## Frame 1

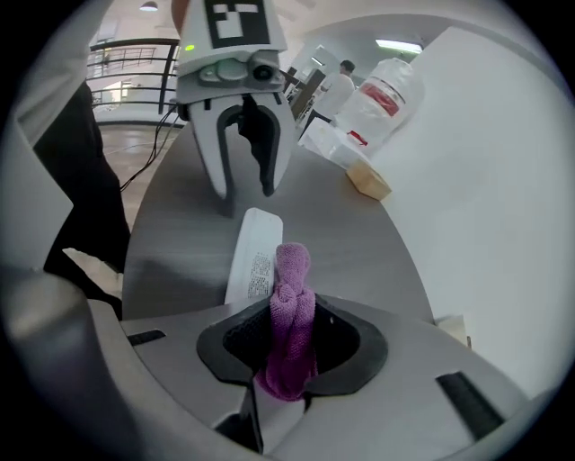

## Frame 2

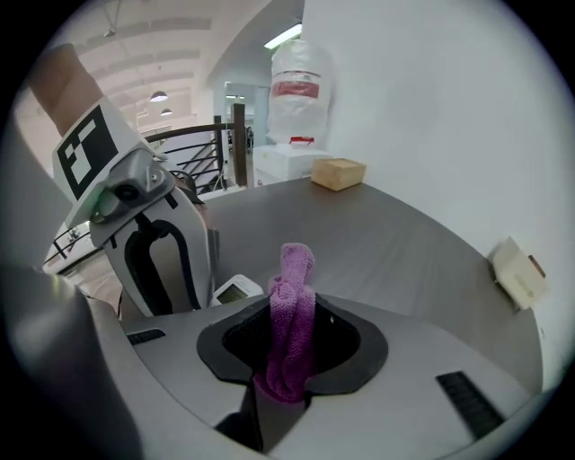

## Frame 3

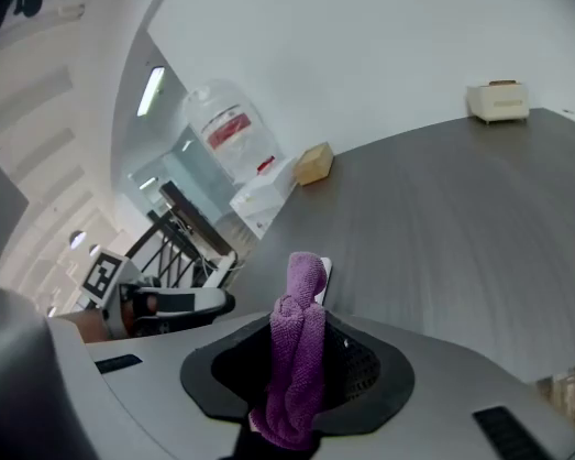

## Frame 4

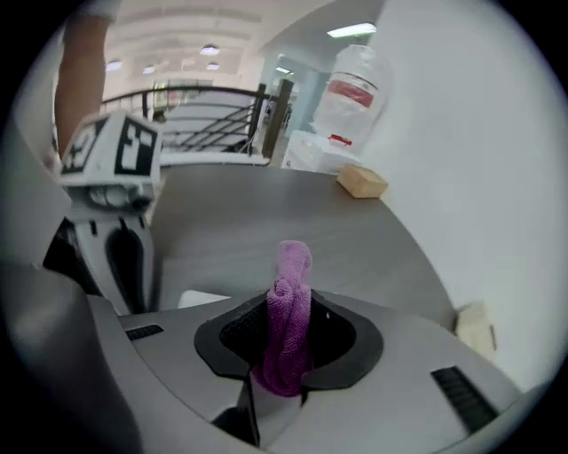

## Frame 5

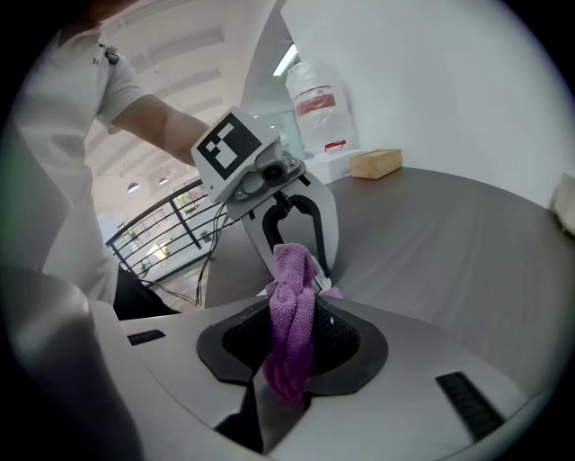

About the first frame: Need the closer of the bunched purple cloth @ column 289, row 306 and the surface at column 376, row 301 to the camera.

bunched purple cloth @ column 289, row 306

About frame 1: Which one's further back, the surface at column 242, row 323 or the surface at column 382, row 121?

surface at column 382, row 121

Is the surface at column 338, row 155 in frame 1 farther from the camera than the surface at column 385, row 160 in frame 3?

Yes

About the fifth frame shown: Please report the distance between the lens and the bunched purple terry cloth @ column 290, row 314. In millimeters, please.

81

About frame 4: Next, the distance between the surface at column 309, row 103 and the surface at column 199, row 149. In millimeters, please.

3292

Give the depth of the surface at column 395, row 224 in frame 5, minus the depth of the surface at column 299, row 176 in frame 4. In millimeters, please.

-223

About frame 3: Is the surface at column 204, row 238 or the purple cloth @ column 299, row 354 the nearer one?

purple cloth @ column 299, row 354

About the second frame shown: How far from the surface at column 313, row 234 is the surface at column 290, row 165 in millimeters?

337

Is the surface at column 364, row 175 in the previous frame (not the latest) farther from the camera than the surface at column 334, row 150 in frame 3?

No

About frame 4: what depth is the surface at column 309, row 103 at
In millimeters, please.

3012

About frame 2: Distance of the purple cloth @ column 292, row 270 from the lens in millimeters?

102

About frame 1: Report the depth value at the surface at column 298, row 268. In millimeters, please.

104

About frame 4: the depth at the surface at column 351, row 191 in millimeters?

461

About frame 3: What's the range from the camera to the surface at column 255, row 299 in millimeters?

309

